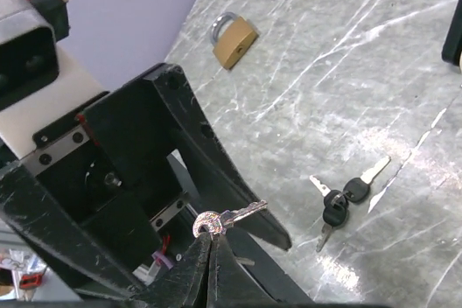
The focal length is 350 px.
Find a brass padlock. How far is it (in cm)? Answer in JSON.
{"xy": [231, 45], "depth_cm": 49.8}
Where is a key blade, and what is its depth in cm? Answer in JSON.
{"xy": [369, 176], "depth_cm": 32.9}
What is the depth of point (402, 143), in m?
0.316
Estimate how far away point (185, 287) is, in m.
0.086
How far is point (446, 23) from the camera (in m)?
0.313
